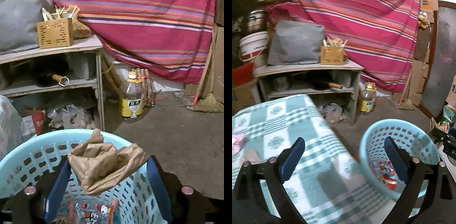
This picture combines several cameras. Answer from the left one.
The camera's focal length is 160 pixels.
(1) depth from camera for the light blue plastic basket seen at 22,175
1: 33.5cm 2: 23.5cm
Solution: 2
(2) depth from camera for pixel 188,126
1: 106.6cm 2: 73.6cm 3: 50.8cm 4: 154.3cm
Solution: 1
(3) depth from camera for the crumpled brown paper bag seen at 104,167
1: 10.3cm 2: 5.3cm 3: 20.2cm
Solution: 1
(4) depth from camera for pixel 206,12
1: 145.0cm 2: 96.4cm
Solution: 2
